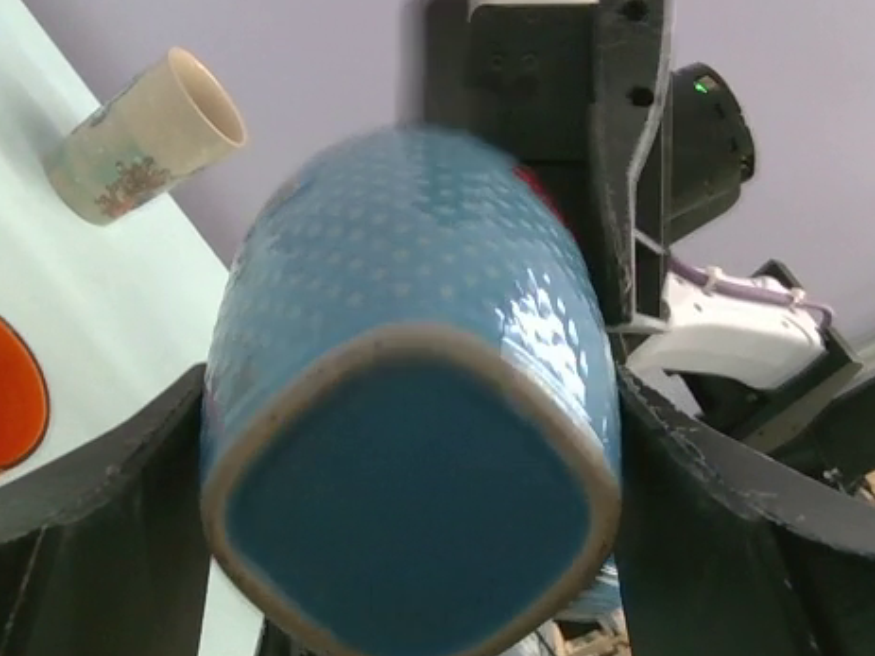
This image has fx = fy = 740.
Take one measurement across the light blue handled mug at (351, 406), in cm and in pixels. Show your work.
Actual size ≈ 5.8 cm
Edges: (205, 406), (617, 406)
Apparent size = 617 - 205 = 412 px
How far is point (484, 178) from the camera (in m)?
0.127
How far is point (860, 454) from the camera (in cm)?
100.4
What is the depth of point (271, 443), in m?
0.090
